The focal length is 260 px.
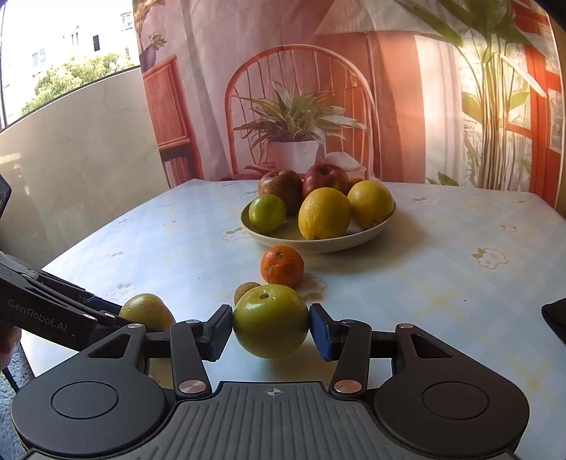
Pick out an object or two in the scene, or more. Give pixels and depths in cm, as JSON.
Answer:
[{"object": "green apple", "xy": [271, 321], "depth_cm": 12.4}, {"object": "pale wall", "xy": [78, 170], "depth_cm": 85.7}]

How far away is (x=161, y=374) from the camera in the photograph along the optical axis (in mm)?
164

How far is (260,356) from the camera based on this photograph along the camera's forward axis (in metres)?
0.13

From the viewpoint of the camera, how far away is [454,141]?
44.5 centimetres

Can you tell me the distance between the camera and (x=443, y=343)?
70 millimetres

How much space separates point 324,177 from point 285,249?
0.14 m

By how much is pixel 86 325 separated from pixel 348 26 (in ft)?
2.15

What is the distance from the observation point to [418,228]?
0.934ft

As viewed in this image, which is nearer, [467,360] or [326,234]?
[467,360]

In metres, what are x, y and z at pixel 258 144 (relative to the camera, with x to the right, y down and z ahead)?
(-0.036, -0.276, 0.678)

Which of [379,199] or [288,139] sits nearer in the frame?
[379,199]

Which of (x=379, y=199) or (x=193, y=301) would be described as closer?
(x=193, y=301)

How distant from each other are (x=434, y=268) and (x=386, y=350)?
0.567 ft

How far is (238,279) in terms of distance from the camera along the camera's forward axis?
258 mm

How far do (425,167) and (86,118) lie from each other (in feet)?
3.96

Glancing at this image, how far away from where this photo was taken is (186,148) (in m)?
0.78

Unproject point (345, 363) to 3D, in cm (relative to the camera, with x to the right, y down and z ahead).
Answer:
(2.1, 3.3, 6.8)

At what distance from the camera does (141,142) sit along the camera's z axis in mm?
957
